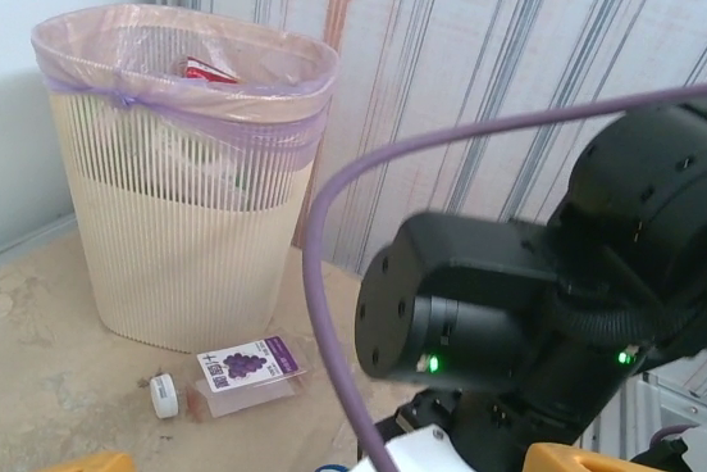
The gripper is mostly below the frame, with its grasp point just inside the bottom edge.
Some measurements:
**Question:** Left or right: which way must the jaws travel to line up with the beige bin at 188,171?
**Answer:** left

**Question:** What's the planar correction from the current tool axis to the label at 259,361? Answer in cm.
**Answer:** 6.8 centimetres left, then 22.3 centimetres down

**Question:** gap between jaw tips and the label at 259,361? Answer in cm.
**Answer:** 42.9 centimetres

